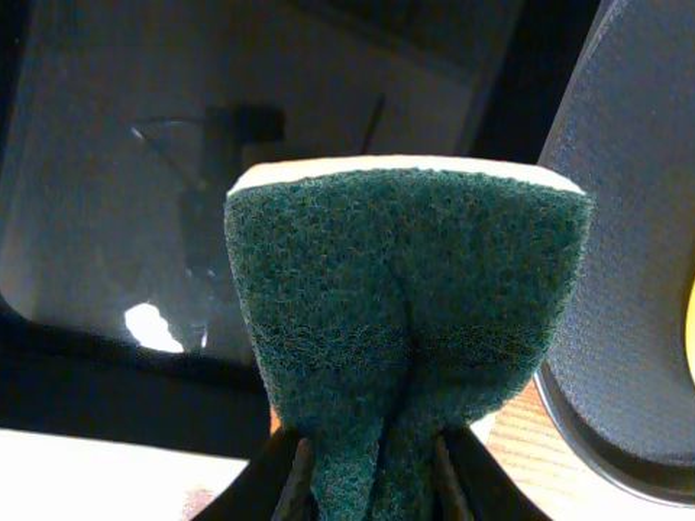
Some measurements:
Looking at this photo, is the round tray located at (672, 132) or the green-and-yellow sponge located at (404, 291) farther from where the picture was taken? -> the round tray
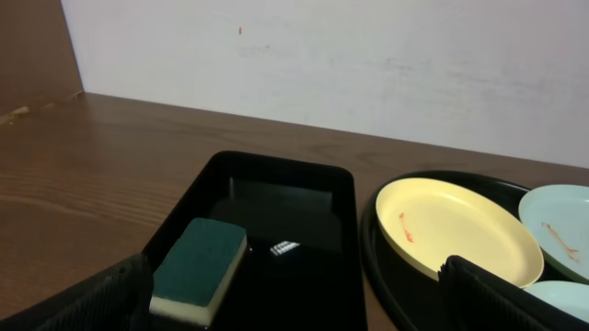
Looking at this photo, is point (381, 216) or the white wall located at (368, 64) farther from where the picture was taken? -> the white wall located at (368, 64)
